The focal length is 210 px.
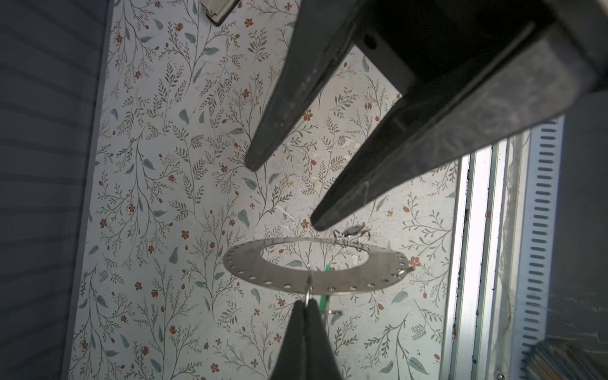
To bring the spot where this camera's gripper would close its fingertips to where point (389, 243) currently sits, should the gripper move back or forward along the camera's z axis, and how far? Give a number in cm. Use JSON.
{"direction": "forward", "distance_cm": 25.5}

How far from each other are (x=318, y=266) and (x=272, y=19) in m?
0.429

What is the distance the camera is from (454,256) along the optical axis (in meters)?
0.331

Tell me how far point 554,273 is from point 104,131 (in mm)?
835

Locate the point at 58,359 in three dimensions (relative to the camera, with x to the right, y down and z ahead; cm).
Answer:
(-54.0, 34.7, 46.8)

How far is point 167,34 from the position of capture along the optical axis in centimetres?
43.7

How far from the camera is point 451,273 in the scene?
331 millimetres

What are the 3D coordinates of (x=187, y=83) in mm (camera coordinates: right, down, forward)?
(-232, -200, 425)

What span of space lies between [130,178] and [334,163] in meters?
0.418

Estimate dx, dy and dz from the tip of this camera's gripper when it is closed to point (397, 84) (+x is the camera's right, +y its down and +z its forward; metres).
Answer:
(0.048, -0.100, 0.012)

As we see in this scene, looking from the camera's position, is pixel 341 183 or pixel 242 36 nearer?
pixel 341 183

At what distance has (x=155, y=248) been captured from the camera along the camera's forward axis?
1.390 feet

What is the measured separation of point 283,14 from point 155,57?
0.913 ft

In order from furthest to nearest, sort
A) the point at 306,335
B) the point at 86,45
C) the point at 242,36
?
the point at 86,45, the point at 242,36, the point at 306,335

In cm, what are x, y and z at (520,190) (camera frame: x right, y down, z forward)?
(32.3, 0.0, 31.9)

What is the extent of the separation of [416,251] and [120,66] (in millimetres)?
674

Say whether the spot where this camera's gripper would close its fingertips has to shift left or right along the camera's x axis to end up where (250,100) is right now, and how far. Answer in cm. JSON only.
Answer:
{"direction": "left", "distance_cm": 9.9}

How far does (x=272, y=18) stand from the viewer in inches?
15.68

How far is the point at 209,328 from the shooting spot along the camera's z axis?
1.306 ft

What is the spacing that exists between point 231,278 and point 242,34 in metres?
0.432

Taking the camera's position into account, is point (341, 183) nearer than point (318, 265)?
Yes

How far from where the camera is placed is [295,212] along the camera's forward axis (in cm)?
37.8

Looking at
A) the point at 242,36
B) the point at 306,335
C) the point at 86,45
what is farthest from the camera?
the point at 86,45

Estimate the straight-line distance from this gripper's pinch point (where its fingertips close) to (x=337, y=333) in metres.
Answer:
0.321

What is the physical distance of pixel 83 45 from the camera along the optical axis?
0.453m

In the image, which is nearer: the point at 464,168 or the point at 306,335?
the point at 306,335

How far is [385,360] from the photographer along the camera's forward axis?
0.343 metres
